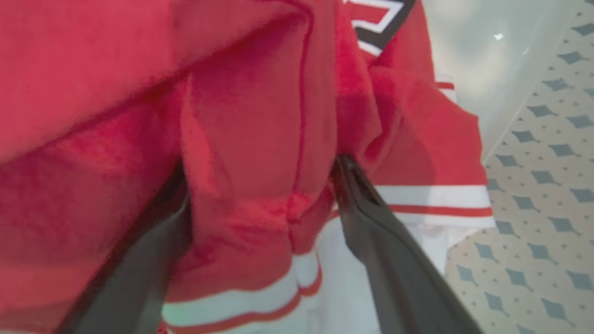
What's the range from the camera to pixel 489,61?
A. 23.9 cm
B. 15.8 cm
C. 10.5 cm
B
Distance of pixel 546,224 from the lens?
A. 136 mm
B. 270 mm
A
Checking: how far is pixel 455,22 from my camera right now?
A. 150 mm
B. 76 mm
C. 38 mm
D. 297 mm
A
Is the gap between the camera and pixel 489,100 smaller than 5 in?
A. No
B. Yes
A
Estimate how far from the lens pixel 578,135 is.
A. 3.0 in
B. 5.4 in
B
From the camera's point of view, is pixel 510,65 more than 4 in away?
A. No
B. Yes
B
